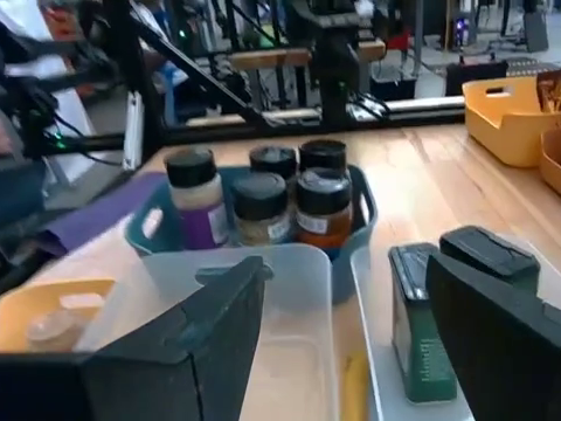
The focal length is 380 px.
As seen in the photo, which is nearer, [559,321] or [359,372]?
[559,321]

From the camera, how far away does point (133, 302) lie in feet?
0.879

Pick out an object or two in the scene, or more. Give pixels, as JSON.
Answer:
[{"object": "blue-grey tray", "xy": [361, 225]}]

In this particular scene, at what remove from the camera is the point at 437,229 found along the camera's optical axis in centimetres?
40.3

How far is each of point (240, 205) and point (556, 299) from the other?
21.9 centimetres

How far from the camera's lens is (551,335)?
58 millimetres

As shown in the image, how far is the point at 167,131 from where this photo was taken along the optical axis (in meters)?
0.789

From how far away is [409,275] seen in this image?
0.215m

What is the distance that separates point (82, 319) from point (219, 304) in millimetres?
234

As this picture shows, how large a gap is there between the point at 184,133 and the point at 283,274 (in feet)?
1.883

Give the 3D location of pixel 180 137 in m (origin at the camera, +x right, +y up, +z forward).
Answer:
(-0.198, 0.146, 0.776)

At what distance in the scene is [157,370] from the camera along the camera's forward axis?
5.0 cm

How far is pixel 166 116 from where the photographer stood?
0.839 m

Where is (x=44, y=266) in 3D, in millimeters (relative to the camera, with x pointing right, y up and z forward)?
(-265, -63, 446)

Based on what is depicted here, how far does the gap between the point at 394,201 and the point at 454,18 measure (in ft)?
13.406

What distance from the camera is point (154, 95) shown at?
0.764m

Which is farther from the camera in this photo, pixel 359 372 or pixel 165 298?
pixel 165 298

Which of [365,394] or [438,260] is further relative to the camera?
[365,394]
